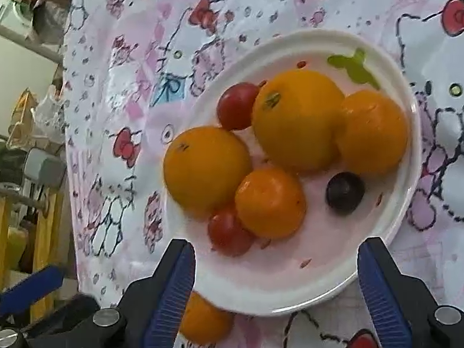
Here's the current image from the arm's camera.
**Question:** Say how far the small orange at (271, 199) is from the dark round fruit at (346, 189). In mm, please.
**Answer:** 44 mm

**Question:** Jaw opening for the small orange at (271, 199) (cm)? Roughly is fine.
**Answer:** 4 cm

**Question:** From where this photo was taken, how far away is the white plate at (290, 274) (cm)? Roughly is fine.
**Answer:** 21 cm

